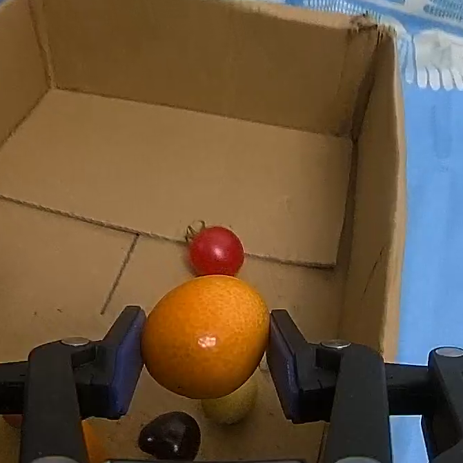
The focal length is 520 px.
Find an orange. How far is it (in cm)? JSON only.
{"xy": [205, 333], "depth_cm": 12.5}
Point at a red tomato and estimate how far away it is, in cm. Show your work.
Pixel: (213, 249)
Opposite edges: (189, 251), (243, 251)
Span in pixels = 243 − 189 = 54 px
Real span ≈ 3.1 cm
Distance = focal length × real span / span in pixels = 520 × 3.1 / 54 = 29.9 cm
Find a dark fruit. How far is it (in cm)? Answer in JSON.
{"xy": [171, 436], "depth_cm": 21.7}
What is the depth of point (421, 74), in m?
0.496
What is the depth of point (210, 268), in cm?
29.6
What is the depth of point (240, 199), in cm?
35.0
